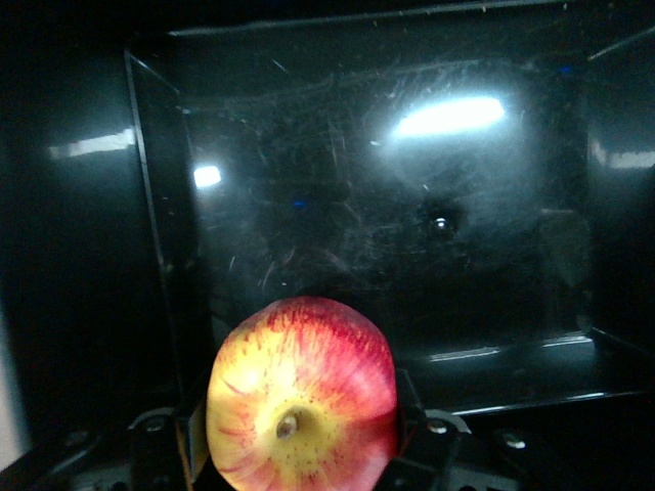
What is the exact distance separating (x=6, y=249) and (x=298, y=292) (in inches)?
5.06

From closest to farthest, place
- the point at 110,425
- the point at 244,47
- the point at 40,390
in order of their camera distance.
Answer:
the point at 40,390 → the point at 110,425 → the point at 244,47

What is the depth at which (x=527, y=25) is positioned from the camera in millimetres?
199

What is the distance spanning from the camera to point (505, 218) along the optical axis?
21.2 cm

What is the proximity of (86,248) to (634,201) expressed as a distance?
26.6cm

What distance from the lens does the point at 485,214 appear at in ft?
0.693

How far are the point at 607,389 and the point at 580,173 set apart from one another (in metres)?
0.126

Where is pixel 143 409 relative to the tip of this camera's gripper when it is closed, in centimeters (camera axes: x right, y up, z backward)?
(-7.3, -0.9, -1.1)

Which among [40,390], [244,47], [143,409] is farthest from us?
[244,47]

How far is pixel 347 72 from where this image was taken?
199 millimetres

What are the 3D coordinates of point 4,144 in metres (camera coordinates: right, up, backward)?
(-0.095, 0.031, -0.114)

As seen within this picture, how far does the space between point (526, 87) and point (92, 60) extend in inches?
8.02

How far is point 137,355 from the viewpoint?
0.175 metres

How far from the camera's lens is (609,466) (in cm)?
19.6

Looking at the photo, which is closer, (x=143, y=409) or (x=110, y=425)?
(x=110, y=425)

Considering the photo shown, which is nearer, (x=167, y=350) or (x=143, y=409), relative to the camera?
(x=143, y=409)

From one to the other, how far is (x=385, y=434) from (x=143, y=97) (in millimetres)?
188

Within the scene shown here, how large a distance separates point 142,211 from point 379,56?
0.141 meters

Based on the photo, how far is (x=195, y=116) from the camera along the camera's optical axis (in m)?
0.199

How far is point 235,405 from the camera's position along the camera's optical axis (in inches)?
4.87

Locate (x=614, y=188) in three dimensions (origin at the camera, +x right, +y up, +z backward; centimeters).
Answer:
(15.3, 3.3, -21.2)

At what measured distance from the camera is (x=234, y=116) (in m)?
0.200

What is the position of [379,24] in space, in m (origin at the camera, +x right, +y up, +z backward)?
(0.024, 0.112, -0.195)

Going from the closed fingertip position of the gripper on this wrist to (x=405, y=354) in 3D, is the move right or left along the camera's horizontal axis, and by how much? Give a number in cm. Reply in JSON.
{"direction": "right", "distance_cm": 5.2}

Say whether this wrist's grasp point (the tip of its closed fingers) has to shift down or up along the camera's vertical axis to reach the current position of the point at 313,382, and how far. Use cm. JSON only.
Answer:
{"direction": "up", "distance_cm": 2.1}

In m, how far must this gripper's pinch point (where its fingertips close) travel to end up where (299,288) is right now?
0.065

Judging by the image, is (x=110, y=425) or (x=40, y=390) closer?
(x=40, y=390)
